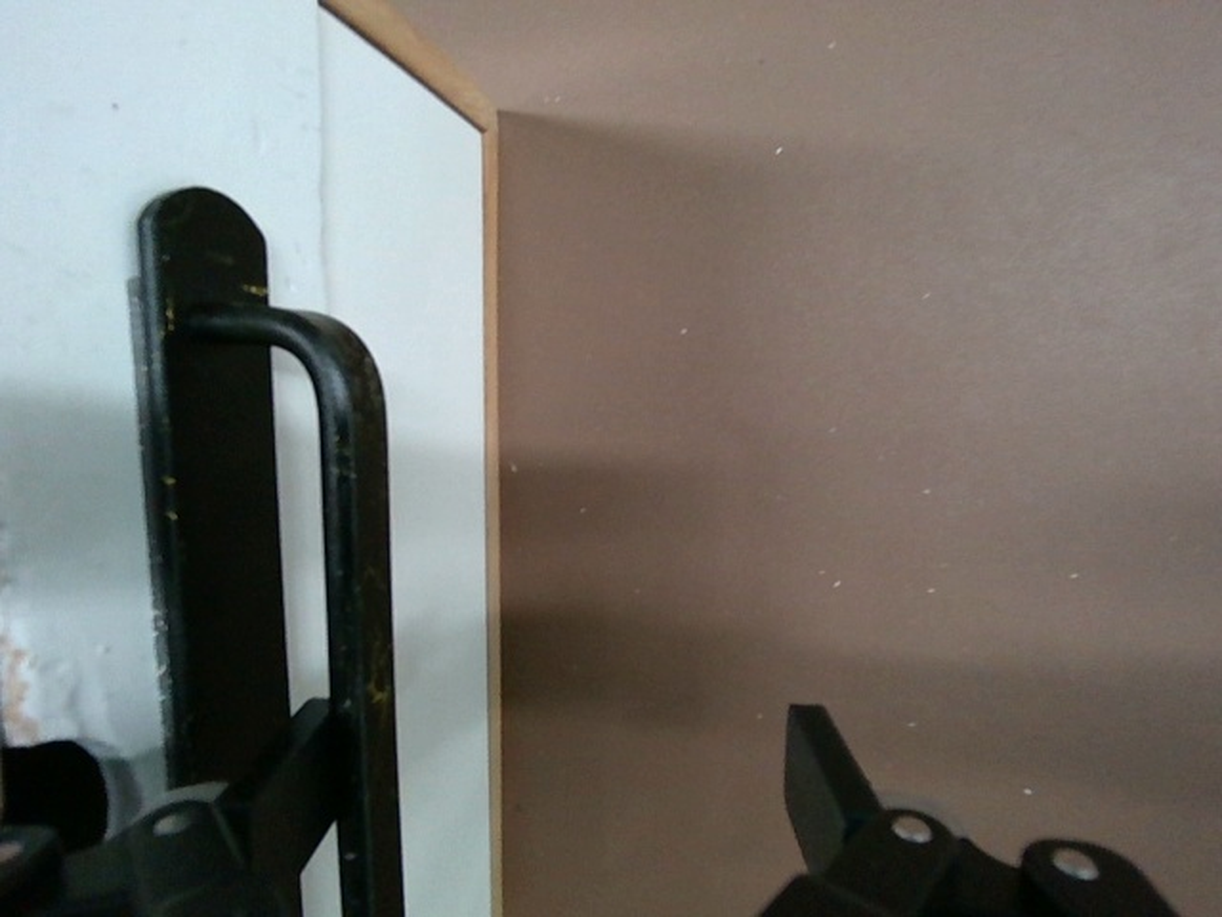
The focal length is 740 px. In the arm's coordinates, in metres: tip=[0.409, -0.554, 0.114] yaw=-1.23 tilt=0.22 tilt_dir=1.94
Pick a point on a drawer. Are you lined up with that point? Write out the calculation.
Drawer: at (411, 518)
Where the gripper would land: (663, 594)
Gap right in the image ≈ -0.069 m
Gap up in the image ≈ 0.041 m
Image right, in the arm's axes = (cos(yaw), sin(yaw)) = (cos(-1.23), sin(-1.23)) = (0.334, -0.942)
Image up, in the arm's axes = (-sin(yaw), cos(yaw)) = (0.942, 0.334)
Move = gap right · image right + gap up · image up = -0.069 · (0.334, -0.942) + 0.041 · (0.942, 0.334) = (0.016, 0.079) m
New position = tip + move = (0.409, -0.554) + (0.016, 0.079) = (0.425, -0.475) m
Distance to move = √(0.016² + 0.079²) = 0.081 m
Lined up (within 0.02 m)? 0.081 ≥ 0.02, so no
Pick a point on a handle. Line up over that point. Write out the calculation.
Handle: at (354, 612)
Where the gripper would land: (663, 594)
Gap right in the image ≈ -0.029 m
Gap up in the image ≈ 0.040 m (measured parallel to the ground, though from here the point appears below the landing spot)
Image right, in the arm's axes = (cos(yaw), sin(yaw)) = (cos(-1.23), sin(-1.23)) = (0.334, -0.942)
Image up, in the arm's axes = (-sin(yaw), cos(yaw)) = (0.942, 0.334)
Move = gap right · image right + gap up · image up = -0.029 · (0.334, -0.942) + 0.040 · (0.942, 0.334) = (0.028, 0.041) m
New position = tip + move = (0.409, -0.554) + (0.028, 0.041) = (0.437, -0.513) m
Distance to move = √(0.028² + 0.041²) = 0.050 m
Lined up before the move (within 0.02 m)? 0.050 ≥ 0.02, so no
